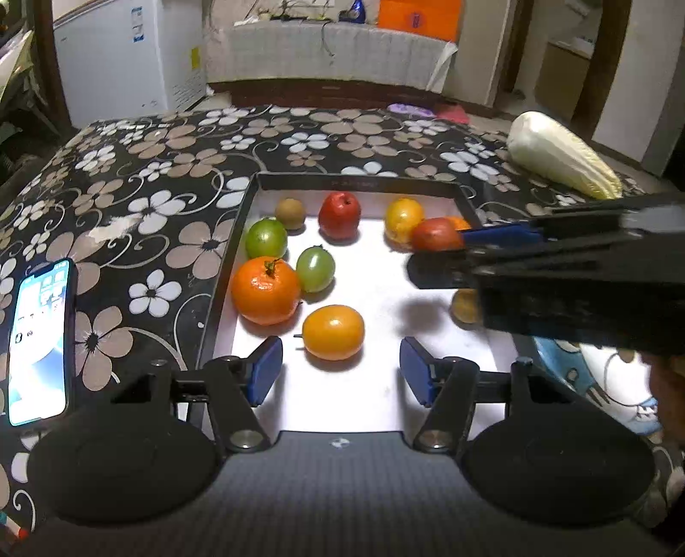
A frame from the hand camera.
Before the grasp: does the orange fruit at [265, 287] fit within a 0.06 metres grip aperture? (Y/N)
Answer:
Y
